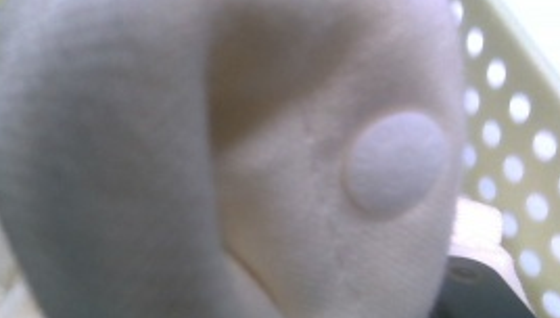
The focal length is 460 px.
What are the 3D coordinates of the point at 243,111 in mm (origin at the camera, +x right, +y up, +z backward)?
(-5, 6, -56)

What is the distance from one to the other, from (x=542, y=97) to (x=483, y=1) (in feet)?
0.132

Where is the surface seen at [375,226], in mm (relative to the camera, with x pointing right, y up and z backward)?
(13, -9, -63)

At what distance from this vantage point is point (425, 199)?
6.5cm

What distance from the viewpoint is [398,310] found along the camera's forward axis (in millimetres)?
67

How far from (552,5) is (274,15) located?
1.042 ft

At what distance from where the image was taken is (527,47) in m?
0.157

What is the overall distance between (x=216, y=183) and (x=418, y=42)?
31 mm

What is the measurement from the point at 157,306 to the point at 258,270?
15 millimetres

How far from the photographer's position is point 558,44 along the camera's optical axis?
0.947 ft

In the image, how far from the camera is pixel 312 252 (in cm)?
6.1

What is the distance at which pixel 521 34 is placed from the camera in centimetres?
16.0

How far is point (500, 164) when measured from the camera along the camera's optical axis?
0.570 ft

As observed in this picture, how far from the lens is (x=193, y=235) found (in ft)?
0.168

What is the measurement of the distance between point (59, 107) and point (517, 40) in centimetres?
15.4

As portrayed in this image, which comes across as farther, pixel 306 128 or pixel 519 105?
pixel 519 105

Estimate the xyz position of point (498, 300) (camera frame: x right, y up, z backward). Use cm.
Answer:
(3.6, -2.3, -7.7)

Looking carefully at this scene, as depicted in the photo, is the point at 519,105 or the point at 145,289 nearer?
the point at 145,289

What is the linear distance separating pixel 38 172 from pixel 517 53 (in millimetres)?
157

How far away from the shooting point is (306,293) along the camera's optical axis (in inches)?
2.43

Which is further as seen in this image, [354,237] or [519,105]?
[519,105]
